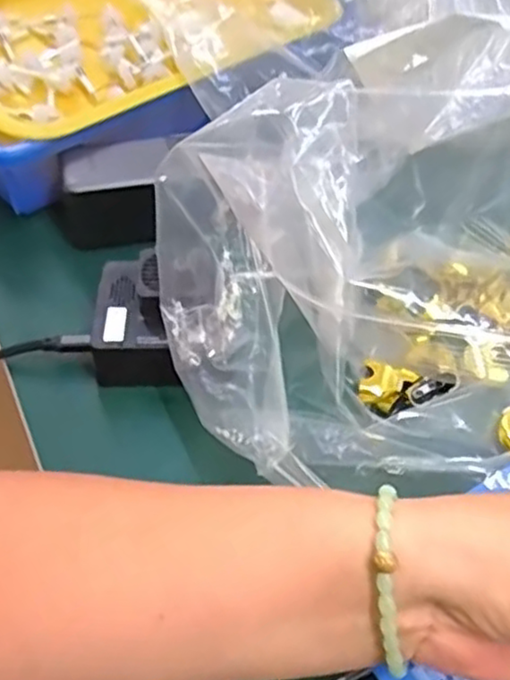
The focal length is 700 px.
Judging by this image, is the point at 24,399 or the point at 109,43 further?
the point at 109,43

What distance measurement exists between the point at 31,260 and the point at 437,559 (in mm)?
361

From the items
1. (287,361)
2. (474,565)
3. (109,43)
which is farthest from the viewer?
(109,43)

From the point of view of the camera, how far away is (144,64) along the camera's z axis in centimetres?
53.6

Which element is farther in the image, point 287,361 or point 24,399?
point 24,399

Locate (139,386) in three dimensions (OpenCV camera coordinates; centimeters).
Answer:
(-6.5, 2.6, 39.0)

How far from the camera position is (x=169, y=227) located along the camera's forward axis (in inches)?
13.49

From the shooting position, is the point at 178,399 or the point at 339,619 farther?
the point at 178,399

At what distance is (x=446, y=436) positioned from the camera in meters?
0.35

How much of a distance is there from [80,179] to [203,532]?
0.27 meters

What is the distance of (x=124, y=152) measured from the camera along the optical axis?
1.485ft

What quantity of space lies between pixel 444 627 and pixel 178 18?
0.48 m

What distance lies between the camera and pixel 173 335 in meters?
0.36

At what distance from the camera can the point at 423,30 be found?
0.35 metres

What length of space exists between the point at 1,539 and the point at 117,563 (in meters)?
0.05

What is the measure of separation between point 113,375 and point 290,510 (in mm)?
164

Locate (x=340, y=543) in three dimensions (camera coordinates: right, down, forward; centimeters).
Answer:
(2.9, 6.8, 23.8)

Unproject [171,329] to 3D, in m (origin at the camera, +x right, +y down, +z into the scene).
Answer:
(-0.044, -0.006, 0.364)

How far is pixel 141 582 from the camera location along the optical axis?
0.25 meters

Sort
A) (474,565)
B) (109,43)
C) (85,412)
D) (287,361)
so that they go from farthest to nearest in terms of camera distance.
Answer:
(109,43)
(85,412)
(287,361)
(474,565)

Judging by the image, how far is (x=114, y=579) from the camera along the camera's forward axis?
24.8cm

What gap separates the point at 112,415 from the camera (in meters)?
0.40

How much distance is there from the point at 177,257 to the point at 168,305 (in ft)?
0.09
